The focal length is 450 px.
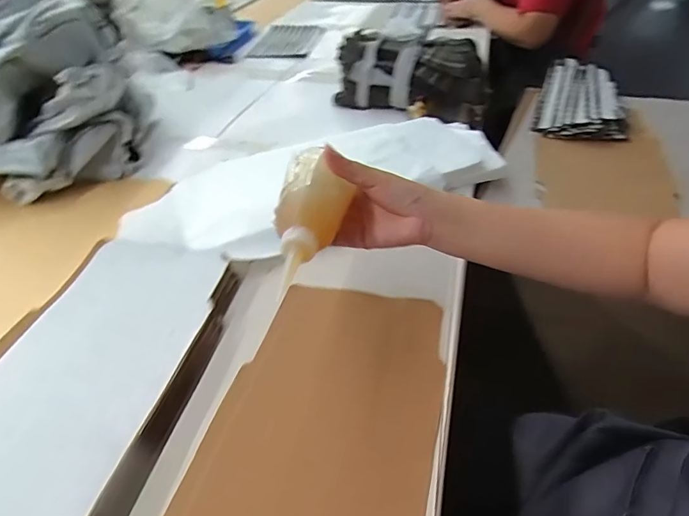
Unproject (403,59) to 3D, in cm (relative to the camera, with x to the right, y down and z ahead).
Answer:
(10.7, -36.1, 80.7)

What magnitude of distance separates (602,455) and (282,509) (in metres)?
0.382

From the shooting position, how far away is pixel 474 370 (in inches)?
32.03

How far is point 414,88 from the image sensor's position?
0.797 meters

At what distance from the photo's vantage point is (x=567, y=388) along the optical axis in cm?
75.9

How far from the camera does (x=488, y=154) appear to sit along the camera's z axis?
2.234 feet

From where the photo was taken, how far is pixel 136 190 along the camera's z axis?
687mm

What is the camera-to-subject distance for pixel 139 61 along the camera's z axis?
3.470 feet

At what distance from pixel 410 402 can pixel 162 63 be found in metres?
0.941

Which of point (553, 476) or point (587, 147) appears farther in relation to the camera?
point (587, 147)

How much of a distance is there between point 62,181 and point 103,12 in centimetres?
67.3

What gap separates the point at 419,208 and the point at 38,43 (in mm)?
577

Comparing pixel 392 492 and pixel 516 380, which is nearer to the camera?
pixel 392 492

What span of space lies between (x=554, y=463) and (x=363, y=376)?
0.823ft

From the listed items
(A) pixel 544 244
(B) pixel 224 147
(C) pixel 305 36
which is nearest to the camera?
(A) pixel 544 244

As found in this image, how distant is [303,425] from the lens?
0.605 meters

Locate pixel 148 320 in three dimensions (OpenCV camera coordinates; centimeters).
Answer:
(-20.0, 6.4, 46.0)

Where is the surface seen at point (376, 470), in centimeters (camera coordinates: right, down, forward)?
(4.3, 28.5, 59.7)

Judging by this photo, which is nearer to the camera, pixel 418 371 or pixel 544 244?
pixel 544 244

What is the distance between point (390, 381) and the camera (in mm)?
609

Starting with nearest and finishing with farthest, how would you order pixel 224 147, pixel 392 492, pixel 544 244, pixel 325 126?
pixel 544 244 < pixel 392 492 < pixel 224 147 < pixel 325 126

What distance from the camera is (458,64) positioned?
77.6 cm

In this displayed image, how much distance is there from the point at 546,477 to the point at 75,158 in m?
0.741
